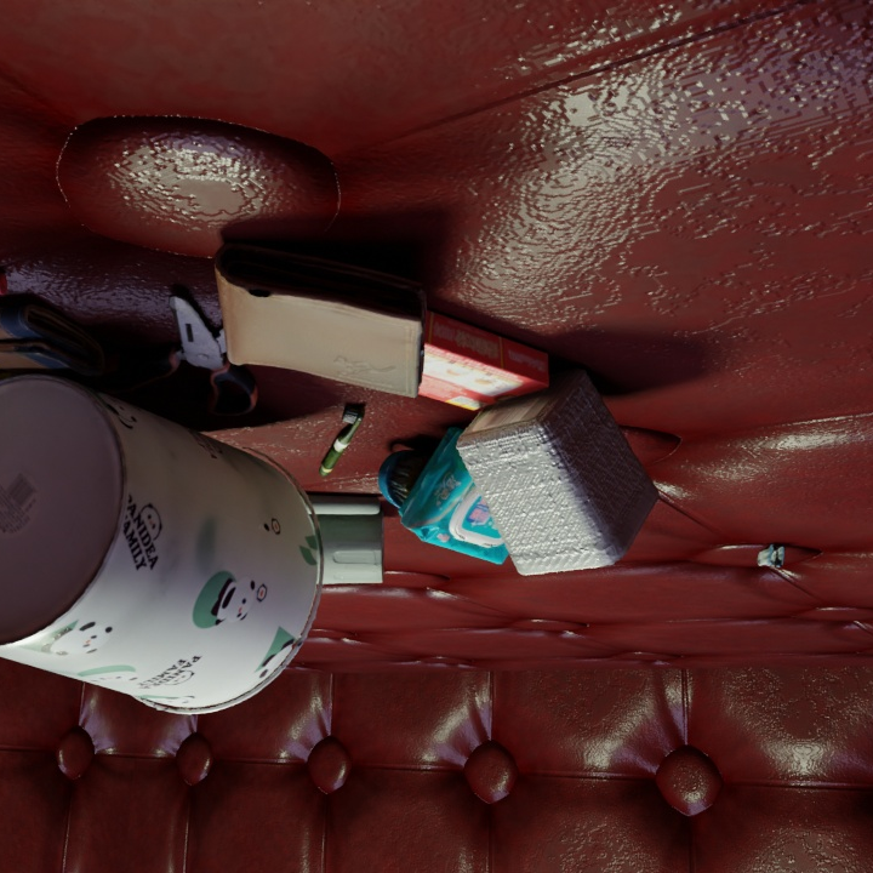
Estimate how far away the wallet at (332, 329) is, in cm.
64.0
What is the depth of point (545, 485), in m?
0.737
